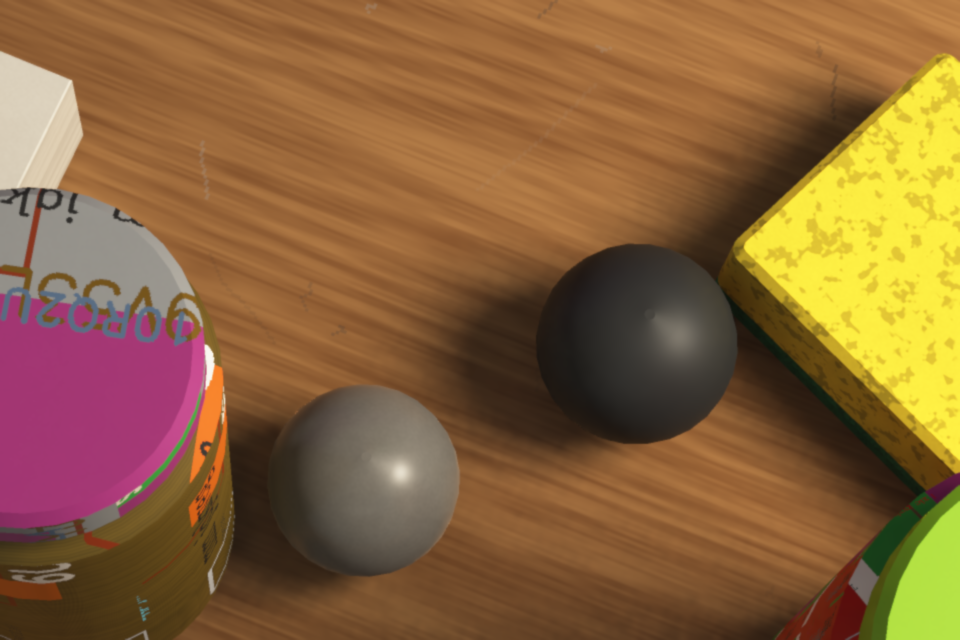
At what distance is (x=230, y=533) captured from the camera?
53.9cm

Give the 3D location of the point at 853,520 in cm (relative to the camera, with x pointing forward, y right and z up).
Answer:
(57.0, 8.2, -4.4)

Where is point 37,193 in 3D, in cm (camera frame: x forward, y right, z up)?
(43.9, -7.5, 2.1)

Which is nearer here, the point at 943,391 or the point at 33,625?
the point at 33,625

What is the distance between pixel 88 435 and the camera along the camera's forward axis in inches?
16.81

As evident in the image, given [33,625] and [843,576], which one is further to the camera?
[33,625]

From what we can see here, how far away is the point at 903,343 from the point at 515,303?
8.7 centimetres

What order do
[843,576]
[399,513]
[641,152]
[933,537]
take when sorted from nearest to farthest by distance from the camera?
[933,537], [843,576], [399,513], [641,152]

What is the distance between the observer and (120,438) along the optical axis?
42.7cm

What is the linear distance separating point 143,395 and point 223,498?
74 mm

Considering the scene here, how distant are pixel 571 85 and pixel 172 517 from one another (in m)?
0.183

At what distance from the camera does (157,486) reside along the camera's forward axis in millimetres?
438

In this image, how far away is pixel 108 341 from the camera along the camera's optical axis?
432 mm

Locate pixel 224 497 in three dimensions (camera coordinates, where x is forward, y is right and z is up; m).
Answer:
(0.502, -0.049, -0.034)

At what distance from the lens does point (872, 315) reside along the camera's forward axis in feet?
1.810

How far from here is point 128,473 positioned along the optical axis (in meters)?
0.426

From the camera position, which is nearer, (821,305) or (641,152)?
(821,305)

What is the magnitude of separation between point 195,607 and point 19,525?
4.63 inches

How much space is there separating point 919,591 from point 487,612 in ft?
0.501

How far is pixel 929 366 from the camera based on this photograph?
1.802ft

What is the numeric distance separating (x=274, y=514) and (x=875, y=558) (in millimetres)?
147

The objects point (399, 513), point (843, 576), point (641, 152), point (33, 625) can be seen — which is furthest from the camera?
point (641, 152)

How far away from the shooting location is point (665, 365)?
535 millimetres
